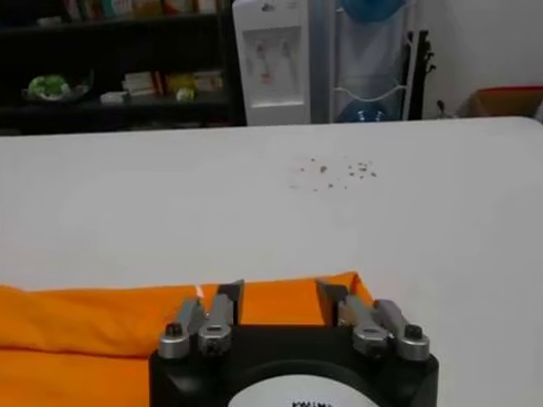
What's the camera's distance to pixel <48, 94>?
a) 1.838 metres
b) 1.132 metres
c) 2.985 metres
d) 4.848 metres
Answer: a
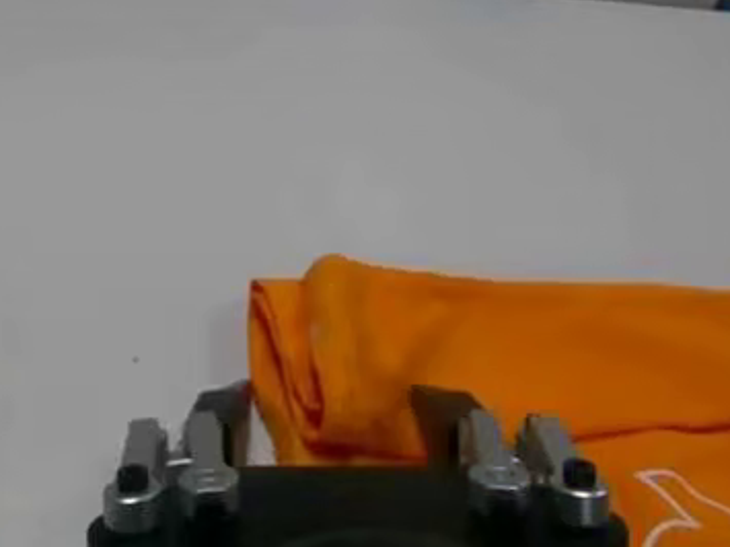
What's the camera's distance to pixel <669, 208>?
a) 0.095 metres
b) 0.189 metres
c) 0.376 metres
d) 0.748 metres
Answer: c
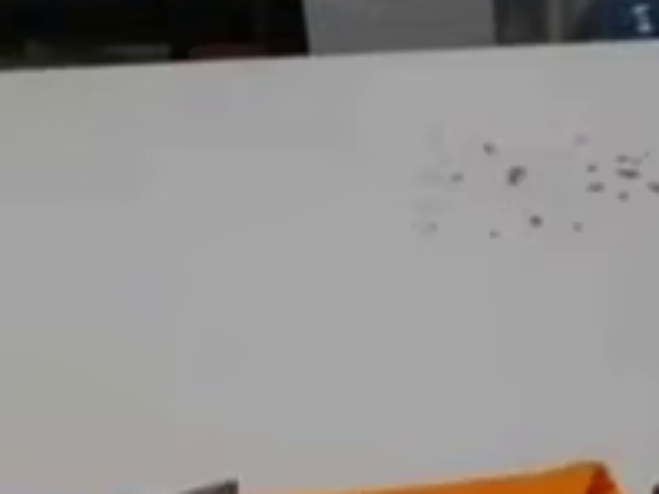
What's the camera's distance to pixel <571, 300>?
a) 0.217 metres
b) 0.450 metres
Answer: b
